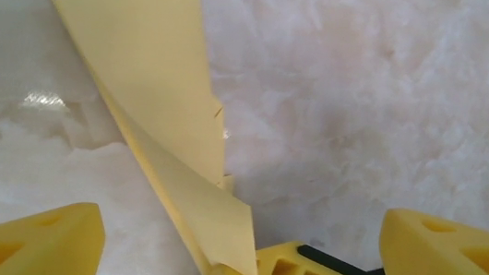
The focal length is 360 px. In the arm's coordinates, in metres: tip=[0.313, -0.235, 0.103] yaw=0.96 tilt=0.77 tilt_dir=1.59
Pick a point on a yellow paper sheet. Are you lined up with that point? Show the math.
Yellow paper sheet: at (138, 39)
Where the gripper would land if it went straight down: (119, 159)
Offset right in the picture ~ 0.008 m
Offset up in the picture ~ 0.056 m
Picture right, in the arm's axes = (cos(yaw), sin(yaw)) = (cos(0.96), sin(0.96)) = (0.574, 0.819)
Picture up, in the arm's axes = (-sin(yaw), cos(yaw)) = (-0.819, 0.574)
Move = offset right * picture right + offset up * picture up = 0.008 * (0.574, 0.819) + 0.056 * (-0.819, 0.574) = (-0.041, 0.039) m
Goal = tip + move = (0.313, -0.235) + (-0.041, 0.039) = (0.272, -0.196) m
Distance to move = sqrt((-0.041)**2 + 0.039**2) = 0.057 m
Lined up (within 0.02 m)? 0.057 >= 0.02, so no
